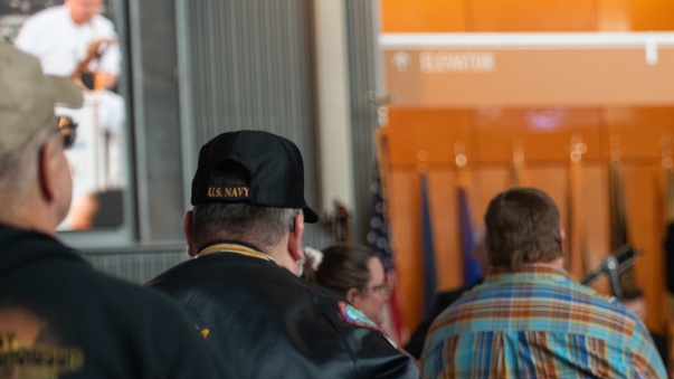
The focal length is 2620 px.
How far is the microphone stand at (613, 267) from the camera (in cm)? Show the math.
Opposite edges: (632, 245), (612, 294)
Real size ≈ 17.5 cm
Size in the image = √((632 − 612)² + (294 − 245)²) = 53 px
Depth = focal length × real size / size in the image = 2620 × 17.5 / 53 = 865.1 cm
